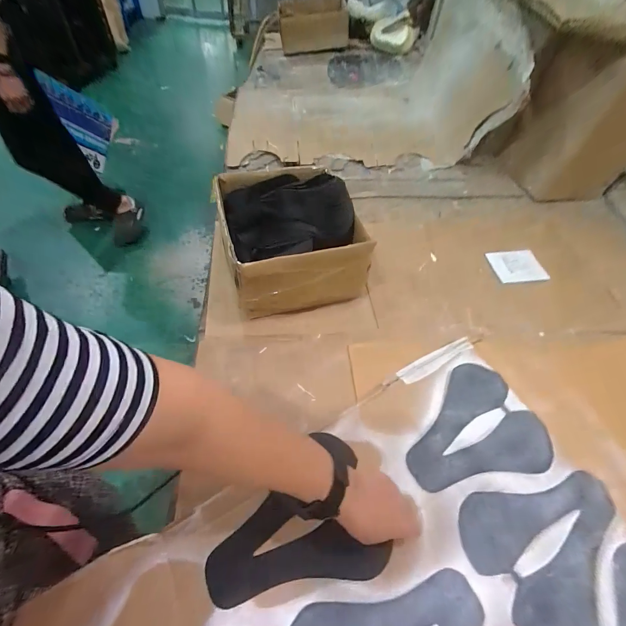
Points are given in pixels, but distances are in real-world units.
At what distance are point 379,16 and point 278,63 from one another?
506mm

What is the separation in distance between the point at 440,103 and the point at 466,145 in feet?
1.015

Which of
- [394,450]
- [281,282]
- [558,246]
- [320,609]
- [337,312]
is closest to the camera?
[320,609]

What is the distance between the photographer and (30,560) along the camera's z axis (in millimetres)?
409

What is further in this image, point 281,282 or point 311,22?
point 311,22

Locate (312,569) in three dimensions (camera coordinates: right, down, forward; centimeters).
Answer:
(-0.1, 33.5, 41.2)

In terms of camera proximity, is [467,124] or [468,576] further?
[467,124]

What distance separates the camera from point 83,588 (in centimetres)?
39.6

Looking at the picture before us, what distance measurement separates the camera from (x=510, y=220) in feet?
2.884

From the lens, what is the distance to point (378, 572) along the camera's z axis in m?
0.414

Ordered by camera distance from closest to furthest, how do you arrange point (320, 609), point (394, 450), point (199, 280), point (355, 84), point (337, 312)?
point (320, 609) < point (394, 450) < point (337, 312) < point (355, 84) < point (199, 280)

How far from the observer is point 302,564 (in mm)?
415

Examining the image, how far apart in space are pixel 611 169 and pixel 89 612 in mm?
1579

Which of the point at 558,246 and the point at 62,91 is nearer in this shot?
the point at 558,246

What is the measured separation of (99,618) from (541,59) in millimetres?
1453

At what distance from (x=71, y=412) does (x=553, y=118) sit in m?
1.267

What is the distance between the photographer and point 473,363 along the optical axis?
23.60 inches

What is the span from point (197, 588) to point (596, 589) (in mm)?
521

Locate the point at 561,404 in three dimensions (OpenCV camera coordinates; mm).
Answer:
(454, 167, 578)

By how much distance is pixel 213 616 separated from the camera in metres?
0.380

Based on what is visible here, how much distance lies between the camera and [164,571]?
0.408 metres

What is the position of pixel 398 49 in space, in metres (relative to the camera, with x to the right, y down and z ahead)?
(0.386, -1.193, 1.434)

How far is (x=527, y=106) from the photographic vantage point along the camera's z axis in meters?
0.921
